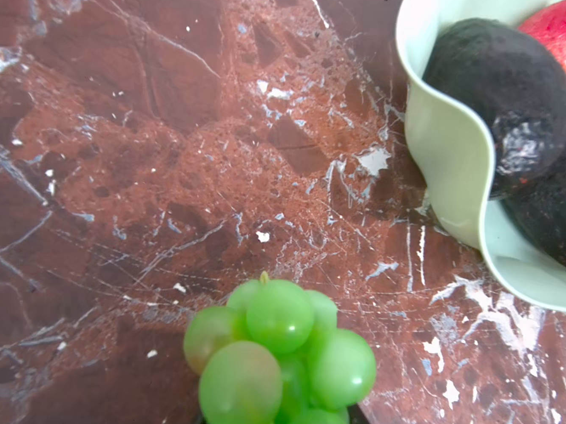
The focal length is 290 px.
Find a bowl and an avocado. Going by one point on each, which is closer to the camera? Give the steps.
Bowl: pixel (453, 134), depth ≈ 10.1 cm
Avocado: pixel (490, 67), depth ≈ 12.6 cm
Compare the depths: 10.1 < 12.6
Answer: bowl
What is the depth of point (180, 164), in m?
0.128
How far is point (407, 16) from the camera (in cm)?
10.0
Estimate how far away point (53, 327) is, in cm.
10.5
